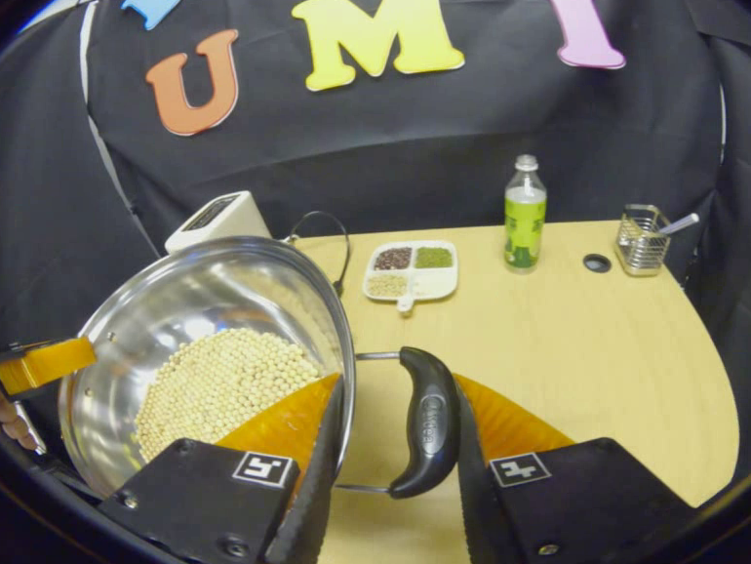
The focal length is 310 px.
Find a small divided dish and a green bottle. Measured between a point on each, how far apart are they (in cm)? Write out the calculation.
Small divided dish: pixel (404, 283), depth ≈ 52.4 cm
Green bottle: pixel (526, 190), depth ≈ 42.3 cm
Difference across the image ≈ 23.8 cm
Depth difference = 52.4 − 42.3 = 10.1 cm
Straight-line distance = √(difference across the image² + depth difference²) = √(23.8² + 10.1²) = 25.9 cm
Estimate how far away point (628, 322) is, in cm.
35.7
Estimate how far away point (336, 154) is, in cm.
72.0
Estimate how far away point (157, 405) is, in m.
0.182
